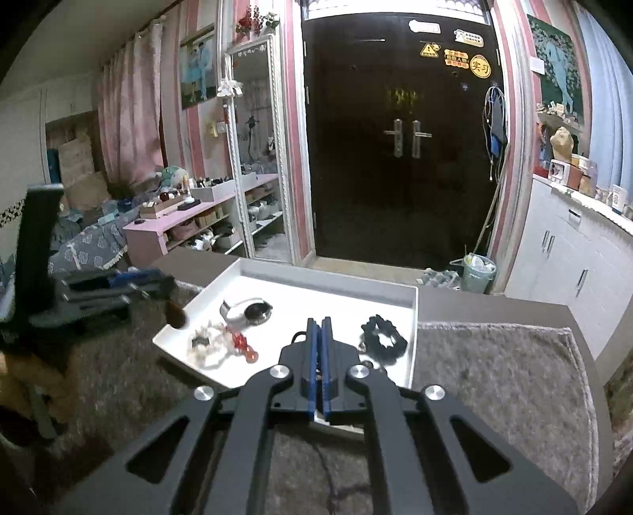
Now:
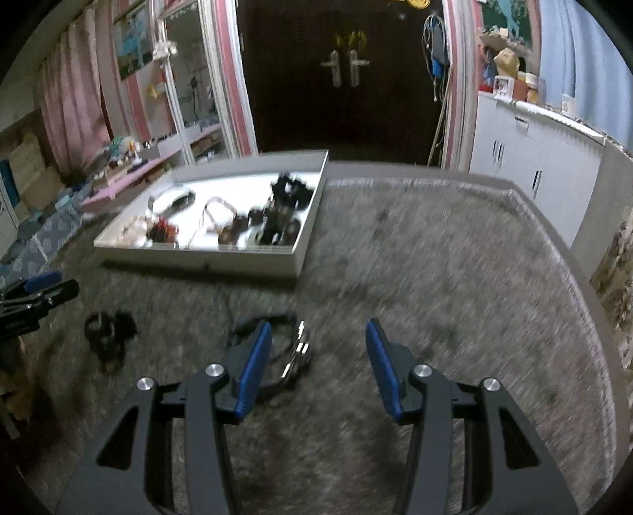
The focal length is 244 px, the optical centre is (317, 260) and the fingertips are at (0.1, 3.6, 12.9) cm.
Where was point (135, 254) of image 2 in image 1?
[209, 380]
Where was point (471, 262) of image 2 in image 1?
[527, 426]
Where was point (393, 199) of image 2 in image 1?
[472, 353]
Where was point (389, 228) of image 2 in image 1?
[468, 392]
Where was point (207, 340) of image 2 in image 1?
[306, 495]
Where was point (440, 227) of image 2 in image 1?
[508, 387]
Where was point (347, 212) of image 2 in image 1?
[433, 369]
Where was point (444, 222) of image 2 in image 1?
[511, 380]
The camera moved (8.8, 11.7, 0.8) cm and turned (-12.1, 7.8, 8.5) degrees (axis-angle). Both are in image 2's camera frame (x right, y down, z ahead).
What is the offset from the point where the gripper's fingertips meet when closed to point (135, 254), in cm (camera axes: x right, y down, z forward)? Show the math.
Same point in image 1: (209, 380)
Lens distortion: too large to triangulate
Depth ≈ 24.2 cm
Right of the camera ≈ -22.8 cm
Down from the camera ≈ -0.7 cm
From the fingertips = (right, down, depth) - fingertips = (-22.8, -0.7, 24.2) - (0.1, 3.6, 12.9) = (-22.9, -4.3, 11.3) cm
Would closing now pinch that exact spot? no
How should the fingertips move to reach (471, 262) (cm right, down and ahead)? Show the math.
Same point in image 1: (527, 426)
Lens distortion: too large to triangulate
Depth ≈ 21.2 cm
Right of the camera ≈ 15.7 cm
Down from the camera ≈ 0.3 cm
From the fingertips = (right, down, depth) - fingertips = (15.7, 0.3, 21.2) - (0.1, 3.6, 12.9) = (15.6, -3.3, 8.3) cm
Would closing now pinch that exact spot? no
